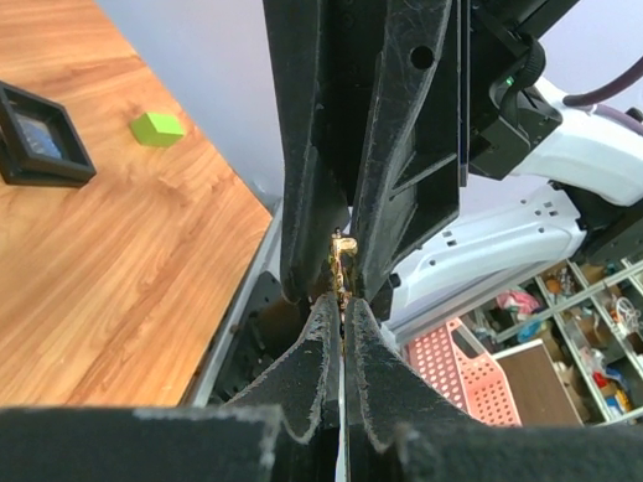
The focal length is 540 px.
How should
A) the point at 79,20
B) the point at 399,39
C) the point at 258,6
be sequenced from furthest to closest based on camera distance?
the point at 258,6, the point at 79,20, the point at 399,39

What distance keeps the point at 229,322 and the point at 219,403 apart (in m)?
0.09

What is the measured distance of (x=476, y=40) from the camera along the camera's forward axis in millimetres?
270

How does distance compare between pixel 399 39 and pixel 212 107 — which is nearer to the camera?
pixel 399 39

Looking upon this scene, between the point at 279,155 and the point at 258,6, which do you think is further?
the point at 279,155

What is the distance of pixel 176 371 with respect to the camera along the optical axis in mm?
420

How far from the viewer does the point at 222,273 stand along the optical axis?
550 mm

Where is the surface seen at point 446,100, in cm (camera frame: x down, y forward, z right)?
(-5.1, 19.4, 4.6)

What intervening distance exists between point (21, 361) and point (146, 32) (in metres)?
0.52

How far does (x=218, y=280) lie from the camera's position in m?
0.54

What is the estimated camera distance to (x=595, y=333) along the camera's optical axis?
4.43 m

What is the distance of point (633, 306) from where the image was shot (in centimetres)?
445.9

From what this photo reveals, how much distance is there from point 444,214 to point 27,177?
31.9 cm

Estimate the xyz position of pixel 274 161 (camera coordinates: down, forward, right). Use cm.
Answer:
(-11.4, 77.8, -6.6)

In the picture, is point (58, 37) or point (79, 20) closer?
point (58, 37)

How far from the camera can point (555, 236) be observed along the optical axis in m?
0.48

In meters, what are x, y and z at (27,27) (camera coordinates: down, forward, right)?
(-0.195, 0.500, -0.267)

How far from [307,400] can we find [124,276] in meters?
0.38

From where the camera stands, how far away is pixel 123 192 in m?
0.49

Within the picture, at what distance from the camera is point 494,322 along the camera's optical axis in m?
4.68

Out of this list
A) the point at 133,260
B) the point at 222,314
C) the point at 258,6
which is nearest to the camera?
the point at 133,260

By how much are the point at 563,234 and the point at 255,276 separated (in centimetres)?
32.4

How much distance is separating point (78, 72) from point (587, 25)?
0.58 metres
